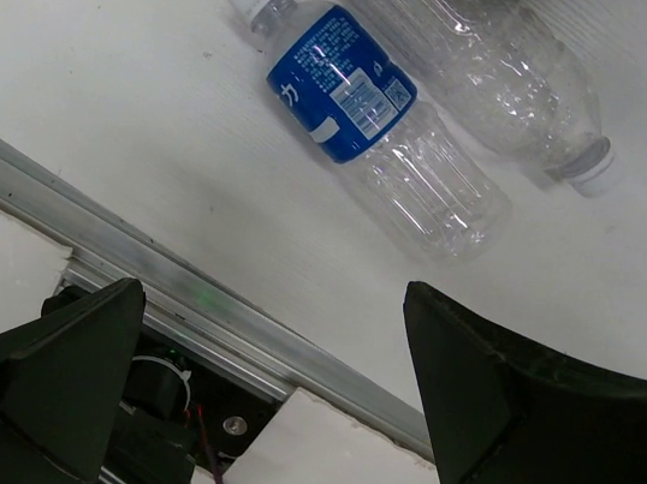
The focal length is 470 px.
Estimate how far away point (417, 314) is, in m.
0.135
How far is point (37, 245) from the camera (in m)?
0.352
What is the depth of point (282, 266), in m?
0.355
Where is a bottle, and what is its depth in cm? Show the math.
Location: (397, 157)
Endpoints: (322, 145), (407, 75)
Span in pixels = √((407 - 322)² + (145 - 75)²) = 110 px
Physical span ≈ 6.2 cm
Depth = focal length · physical span / span in pixels = 470 · 6.2 / 110 = 26.5 cm
